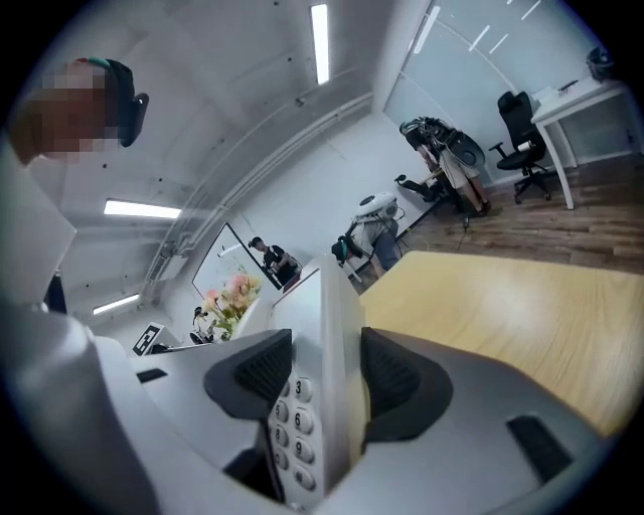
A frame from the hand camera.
Estimate the camera's range to the surface at (x=381, y=148).

2.82 m

What is the distance between the camera and the surface at (x=264, y=130)?

2.63 m

Give me the depth of the surface at (x=347, y=221).

3.13 m

